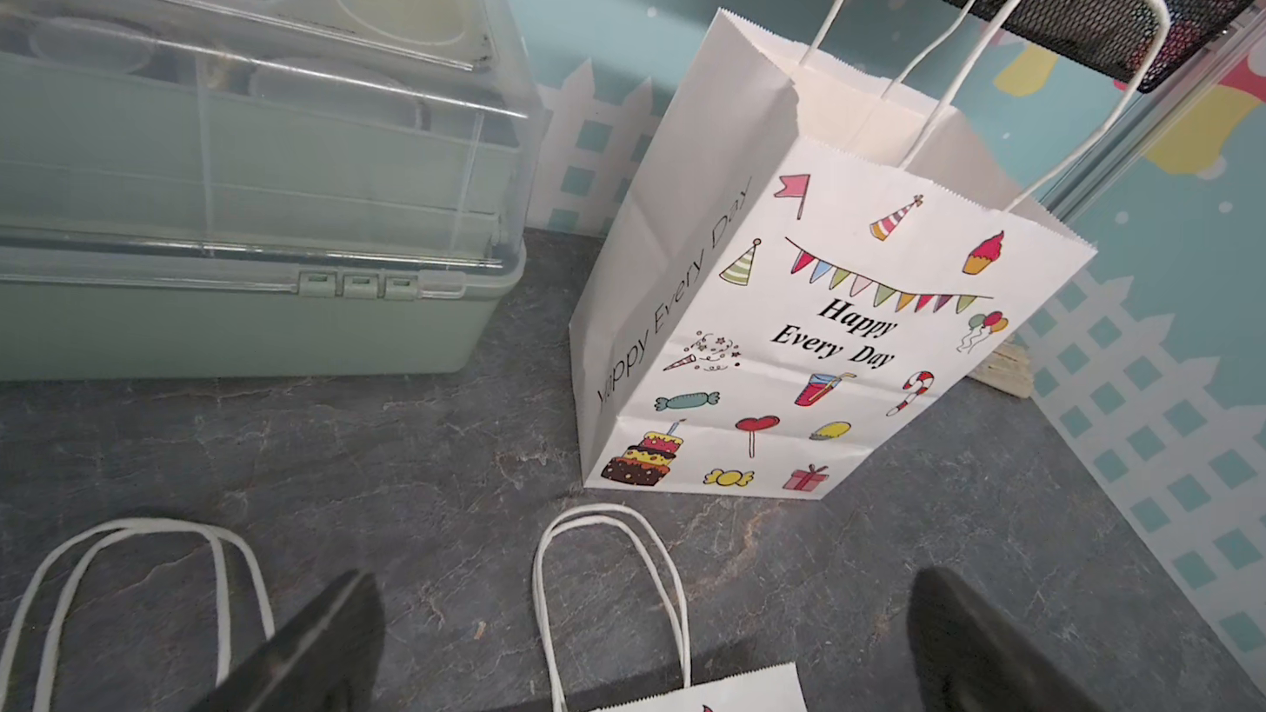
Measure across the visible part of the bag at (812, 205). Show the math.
Real size ≈ 24.8 cm
Edge pixels: (657, 132), (1034, 310)
Size in pixels = √((1034 - 657)² + (310 - 132)²) = 417 px
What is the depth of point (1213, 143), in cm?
67.2
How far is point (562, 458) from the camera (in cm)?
41.3
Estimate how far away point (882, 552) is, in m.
0.47
